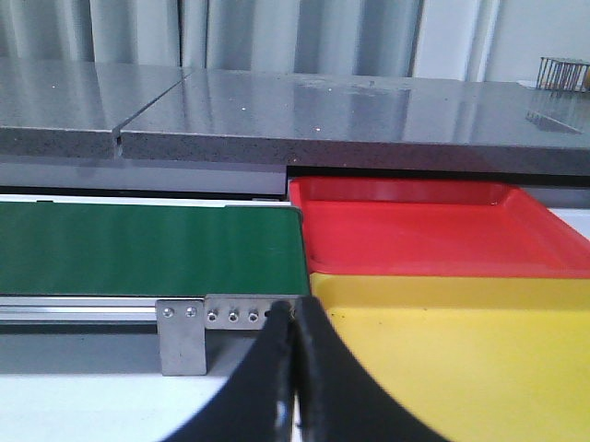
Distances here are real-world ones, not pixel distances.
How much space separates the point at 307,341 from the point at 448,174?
602 millimetres

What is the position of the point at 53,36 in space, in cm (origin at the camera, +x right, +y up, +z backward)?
(-59.5, 43.3, -114.0)

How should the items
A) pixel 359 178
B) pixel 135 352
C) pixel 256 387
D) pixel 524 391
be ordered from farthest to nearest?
pixel 359 178 > pixel 135 352 > pixel 524 391 > pixel 256 387

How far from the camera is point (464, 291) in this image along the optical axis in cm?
42.4

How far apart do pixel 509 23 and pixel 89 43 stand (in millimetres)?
1040

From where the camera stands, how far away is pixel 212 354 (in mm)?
367

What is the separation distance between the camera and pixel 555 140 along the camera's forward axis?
0.638 m

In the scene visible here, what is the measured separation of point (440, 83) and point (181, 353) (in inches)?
37.46

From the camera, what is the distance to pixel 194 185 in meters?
0.643

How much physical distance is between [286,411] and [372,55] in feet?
3.981

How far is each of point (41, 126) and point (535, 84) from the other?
3.528ft

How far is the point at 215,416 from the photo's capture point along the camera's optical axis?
0.067 meters

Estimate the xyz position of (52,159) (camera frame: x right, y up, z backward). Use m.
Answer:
(-0.323, 0.068, -0.616)

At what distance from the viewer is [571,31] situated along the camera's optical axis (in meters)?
1.132

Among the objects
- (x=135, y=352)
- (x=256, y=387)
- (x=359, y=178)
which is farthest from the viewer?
(x=359, y=178)

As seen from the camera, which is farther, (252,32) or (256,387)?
(252,32)

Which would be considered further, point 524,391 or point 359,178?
point 359,178

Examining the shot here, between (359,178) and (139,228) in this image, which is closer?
(139,228)

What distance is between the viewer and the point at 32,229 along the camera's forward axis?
1.299 feet

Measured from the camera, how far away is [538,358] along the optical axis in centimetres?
37.3

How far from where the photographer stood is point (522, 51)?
114.9 cm

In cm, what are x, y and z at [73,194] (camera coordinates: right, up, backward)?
(-30.7, 2.2, -64.0)
